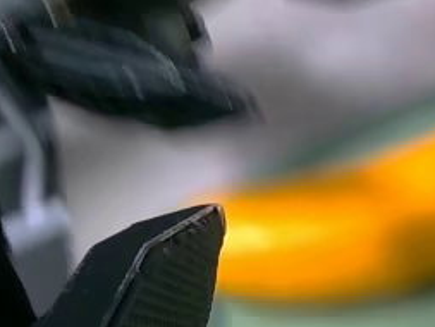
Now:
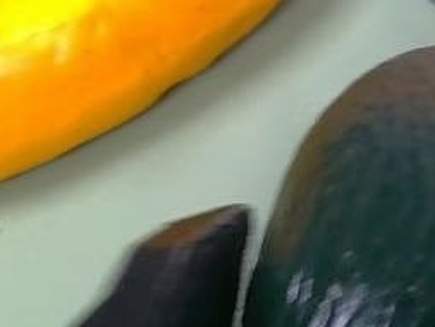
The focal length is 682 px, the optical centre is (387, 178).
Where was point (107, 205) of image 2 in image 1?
out of view
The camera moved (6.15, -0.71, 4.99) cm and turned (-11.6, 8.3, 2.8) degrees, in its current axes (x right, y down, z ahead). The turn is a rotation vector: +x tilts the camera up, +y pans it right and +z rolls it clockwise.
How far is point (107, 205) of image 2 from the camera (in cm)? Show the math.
Match in image 1: out of view, so can't triangulate
Depth by eye ≈ 15.3 cm
